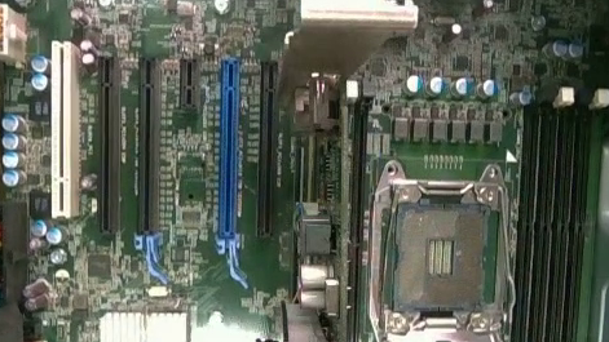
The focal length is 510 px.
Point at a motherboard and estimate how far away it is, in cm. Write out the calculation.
Pixel: (180, 191)
Opposite edges: (30, 210), (594, 203)
Size in pixels = √((594 - 30)² + (210 - 203)²) = 564 px
Physical size ≈ 30.3 cm
Depth = focal length × physical size / size in pixels = 510 × 30.3 / 564 = 27.4 cm
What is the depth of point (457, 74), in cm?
27.4
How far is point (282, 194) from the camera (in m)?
0.269
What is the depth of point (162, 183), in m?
0.266
